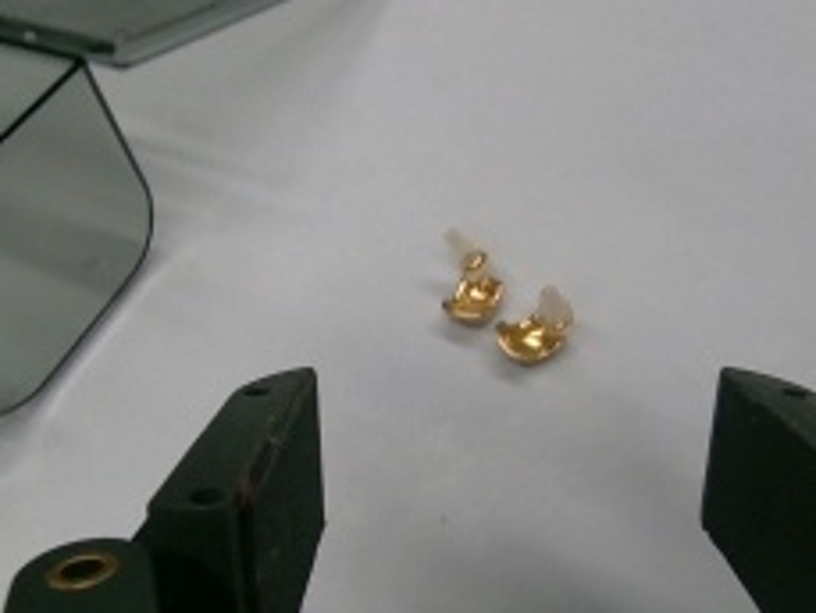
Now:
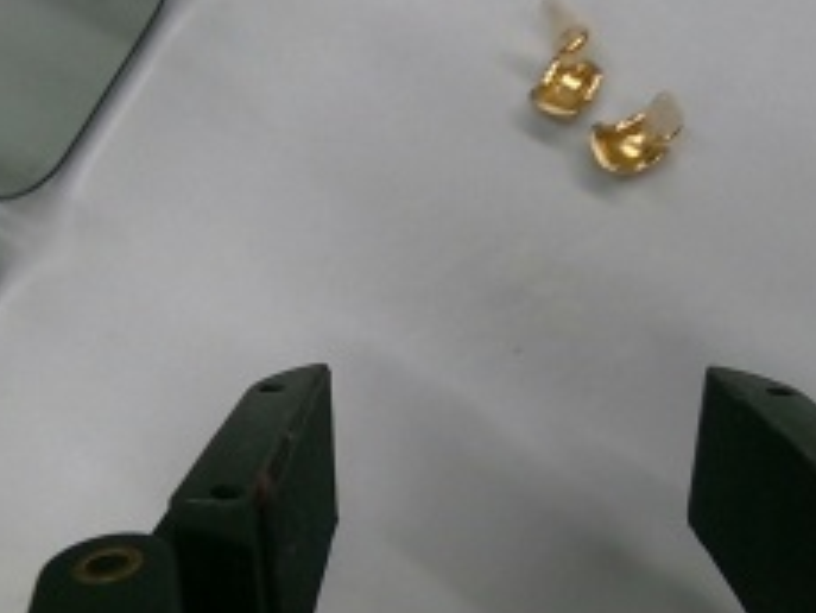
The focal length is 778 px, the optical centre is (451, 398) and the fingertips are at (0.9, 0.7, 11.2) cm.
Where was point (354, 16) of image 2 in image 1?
[296, 262]
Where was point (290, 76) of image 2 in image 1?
[242, 311]
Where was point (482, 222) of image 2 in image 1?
[407, 412]
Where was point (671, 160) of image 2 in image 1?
[568, 347]
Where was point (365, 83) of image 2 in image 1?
[304, 311]
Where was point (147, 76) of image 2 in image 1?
[123, 319]
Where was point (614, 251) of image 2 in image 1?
[527, 426]
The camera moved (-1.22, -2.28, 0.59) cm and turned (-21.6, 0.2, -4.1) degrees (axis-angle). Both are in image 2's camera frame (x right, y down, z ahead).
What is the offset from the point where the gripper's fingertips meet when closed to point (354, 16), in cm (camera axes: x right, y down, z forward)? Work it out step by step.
Match in image 1: (296, 262)
Lens distortion: small
Without the rotation = (296, 262) rotated by (21.6, -0.2, 4.1) degrees = (292, -93)
Shift in y = -93 − 16 = -109 px
Pixels from centre = -93 − 398 = -491 px
Depth = (focal length × move down − pixels from centre × move ahead) / shift = (778 × (-2.28) − (-491) × 0.59) / (-109) = (-1773.84 − (-289.69)) / (-109) = -1484.15 / (-109) = 13.6 cm
Right of the camera = (x − centre x) × depth / focal length = (354 − 451) × 13.6 / 778 = -1.7 cm
Down from the camera = (y − centre y) × depth / focal length = (16 − 398) × 13.6 / 778 = -6.7 cm
Offset = (right, down, depth) − fingertips = (-1.7, -6.7, 13.6) − (0.9, 0.7, 11.2) = (-2.6, -7.4, 2.4) cm
Would closing now pinch that exact spot? no
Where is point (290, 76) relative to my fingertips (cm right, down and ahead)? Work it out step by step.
Match in image 1: (242, 311)
Lens distortion: small
Without the rotation = (242, 311) rotated by (21.6, -0.2, 4.1) degrees = (231, -33)
Shift in y = -33 − 76 = -109 px
Pixels from centre = -33 − 398 = -431 px
Depth = (focal length × move down − pixels from centre × move ahead) / shift = (778 × (-2.28) − (-431) × 0.59) / (-109) = (-1773.84 − (-254.29)) / (-109) = -1519.55 / (-109) = 13.9 cm
Right of the camera = (x − centre x) × depth / focal length = (290 − 451) × 13.9 / 778 = -2.9 cm
Down from the camera = (y − centre y) × depth / focal length = (76 − 398) × 13.9 / 778 = -5.8 cm
Offset = (right, down, depth) − fingertips = (-2.9, -5.8, 13.9) − (0.9, 0.7, 11.2) = (-3.8, -6.5, 2.7) cm
Would closing now pinch that exact spot? no
